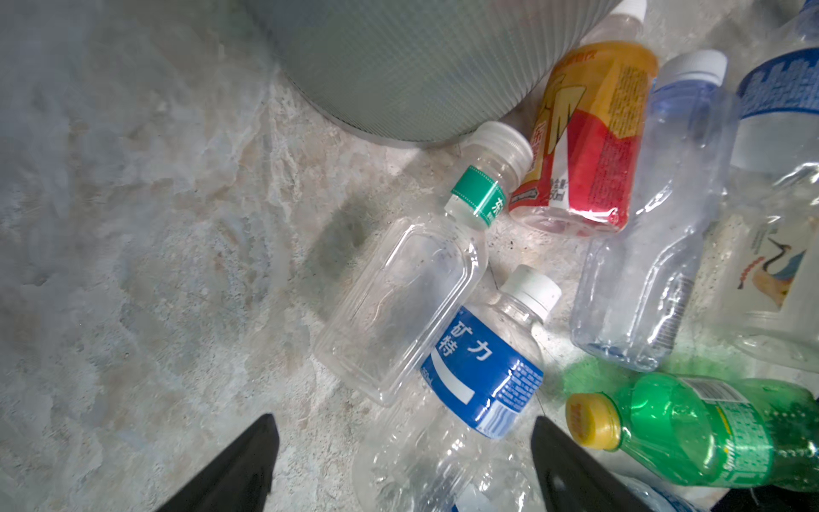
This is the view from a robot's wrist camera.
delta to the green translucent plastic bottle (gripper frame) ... right by 18.3 centimeters / down by 7.4 centimeters / forward by 4.6 centimeters
